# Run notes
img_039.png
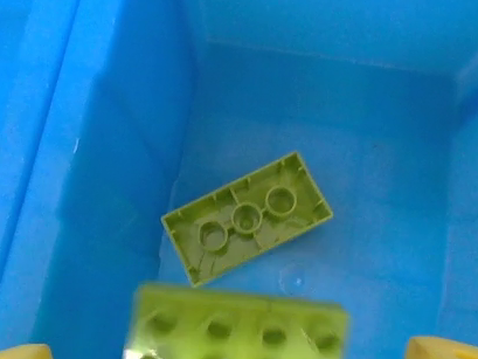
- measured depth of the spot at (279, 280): 0.204 m.
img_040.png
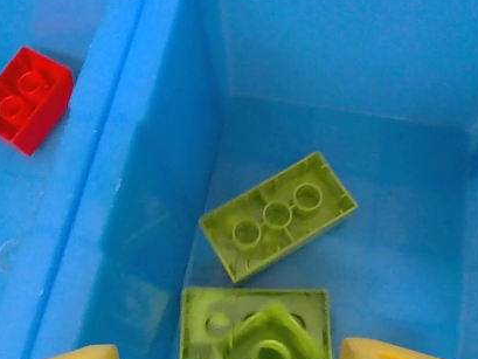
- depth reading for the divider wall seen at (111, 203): 0.117 m.
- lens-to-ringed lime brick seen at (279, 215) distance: 0.209 m.
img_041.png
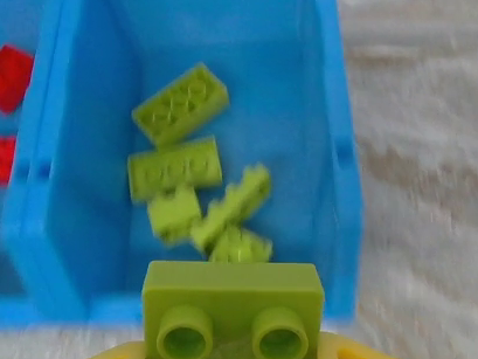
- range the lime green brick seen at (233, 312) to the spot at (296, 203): 0.235 m.
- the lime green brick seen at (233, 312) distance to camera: 0.080 m.
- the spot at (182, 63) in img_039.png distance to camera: 0.190 m.
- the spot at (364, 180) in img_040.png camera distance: 0.230 m.
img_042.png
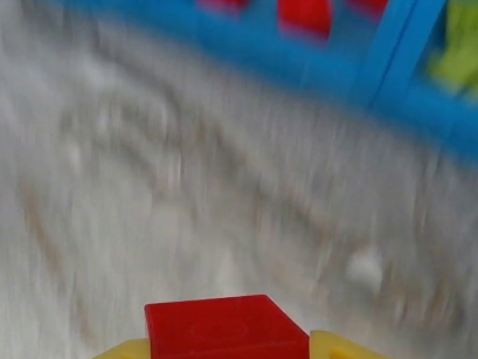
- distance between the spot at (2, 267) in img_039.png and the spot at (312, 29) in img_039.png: 0.163 m.
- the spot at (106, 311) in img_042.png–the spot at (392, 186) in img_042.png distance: 0.188 m.
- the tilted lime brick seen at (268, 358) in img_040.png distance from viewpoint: 0.179 m.
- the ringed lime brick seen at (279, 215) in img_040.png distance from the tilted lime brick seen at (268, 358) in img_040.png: 0.062 m.
